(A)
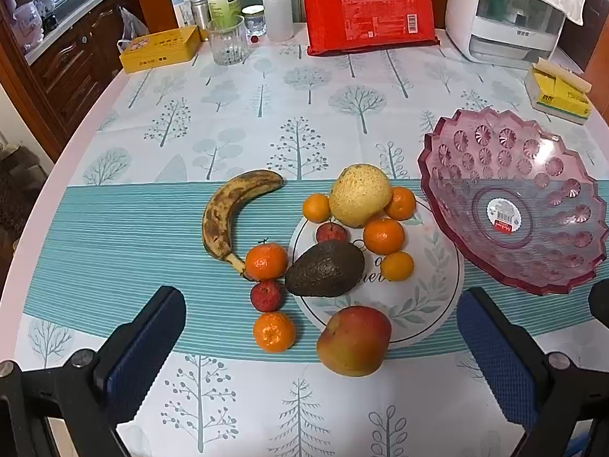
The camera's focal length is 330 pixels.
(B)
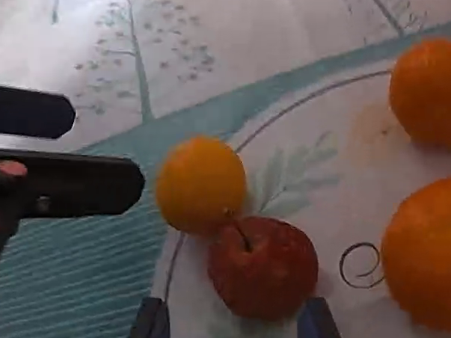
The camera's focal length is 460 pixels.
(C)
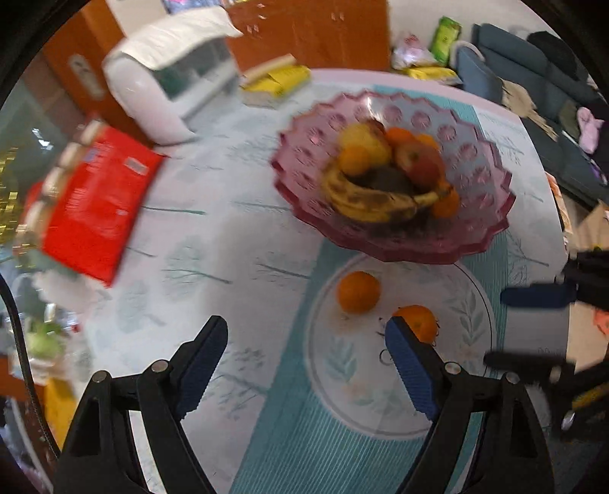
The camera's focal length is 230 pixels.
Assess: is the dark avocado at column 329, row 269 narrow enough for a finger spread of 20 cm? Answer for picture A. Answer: Yes
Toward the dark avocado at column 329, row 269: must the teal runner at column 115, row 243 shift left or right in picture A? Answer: Right
